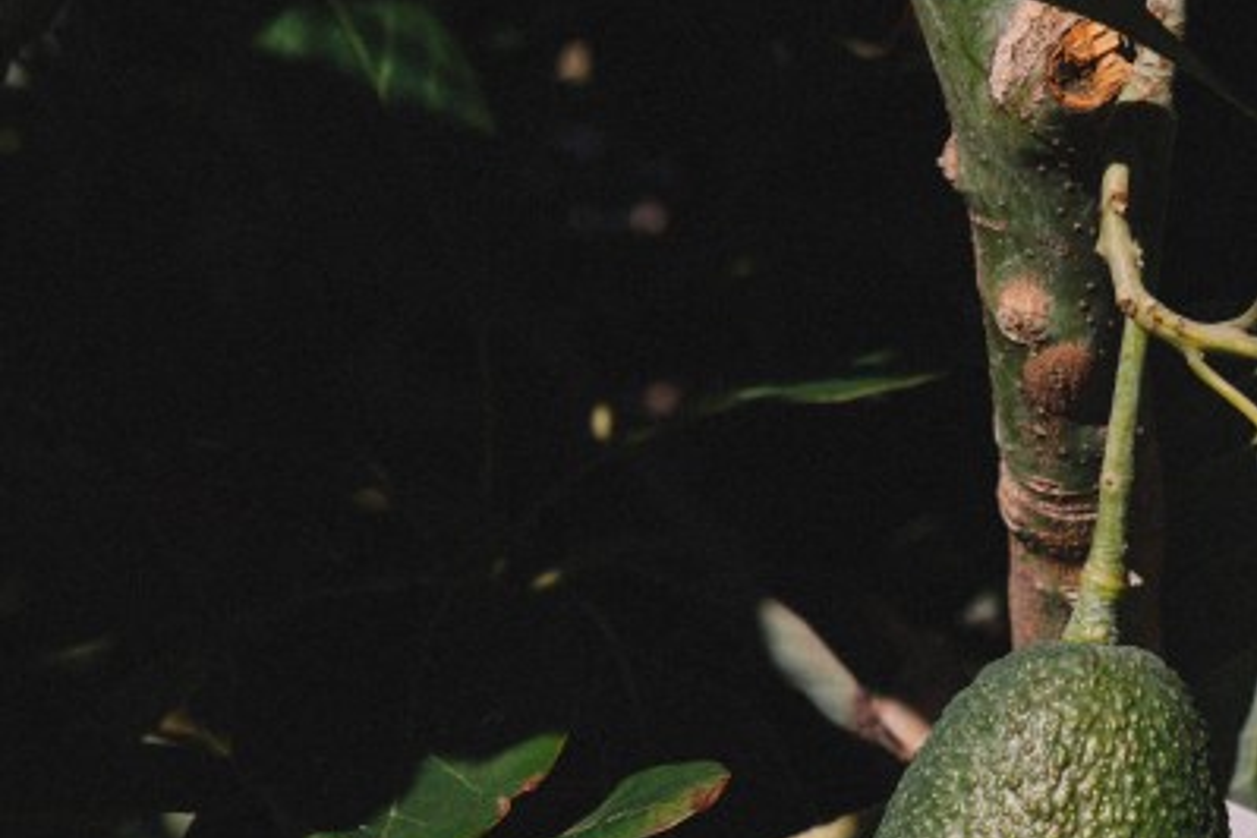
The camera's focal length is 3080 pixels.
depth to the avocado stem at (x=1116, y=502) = 62 cm
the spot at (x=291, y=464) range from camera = 77 cm
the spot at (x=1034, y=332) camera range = 64 cm
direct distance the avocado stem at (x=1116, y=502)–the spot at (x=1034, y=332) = 4 cm
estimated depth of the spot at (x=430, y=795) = 69 cm
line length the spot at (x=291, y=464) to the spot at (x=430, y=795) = 12 cm
